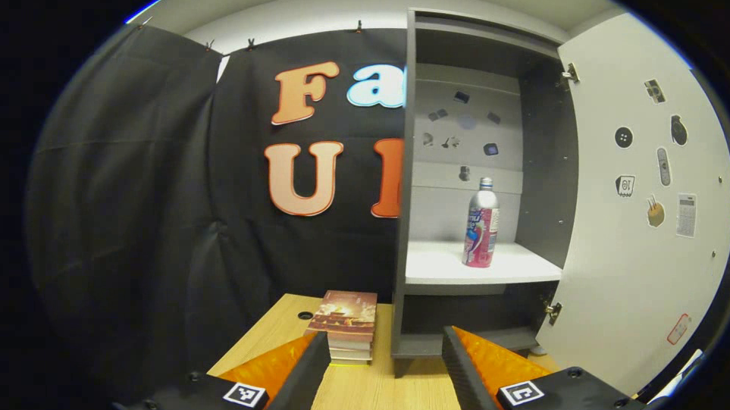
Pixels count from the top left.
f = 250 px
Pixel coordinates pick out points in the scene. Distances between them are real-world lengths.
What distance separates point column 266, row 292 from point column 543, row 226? 44.4 inches
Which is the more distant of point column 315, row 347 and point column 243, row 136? point column 243, row 136
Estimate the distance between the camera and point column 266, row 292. 39.1 inches
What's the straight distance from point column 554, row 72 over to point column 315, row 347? 29.5 inches
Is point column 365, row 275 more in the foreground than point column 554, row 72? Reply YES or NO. NO
